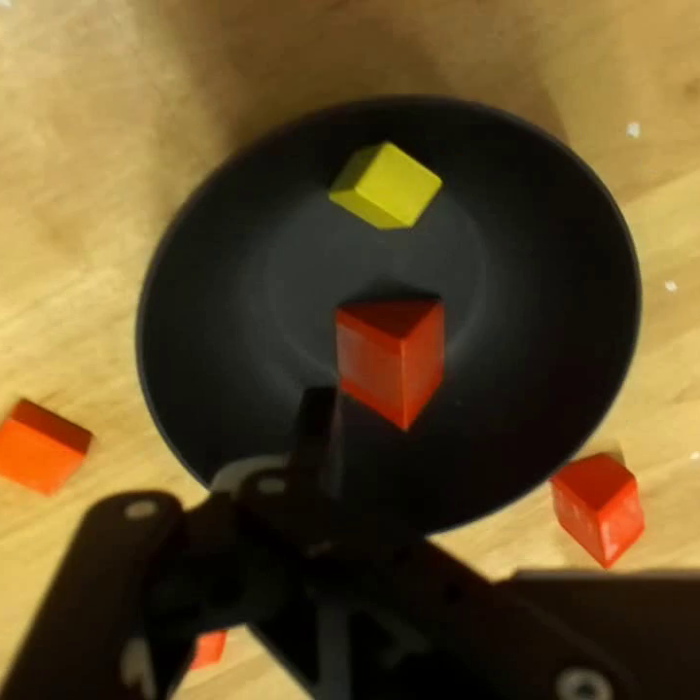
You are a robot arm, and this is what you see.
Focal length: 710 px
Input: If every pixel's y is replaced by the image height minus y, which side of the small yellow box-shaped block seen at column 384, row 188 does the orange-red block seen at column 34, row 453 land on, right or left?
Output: Left.
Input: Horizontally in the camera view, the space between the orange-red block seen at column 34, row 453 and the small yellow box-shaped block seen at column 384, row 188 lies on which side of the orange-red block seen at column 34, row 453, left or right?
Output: Right.
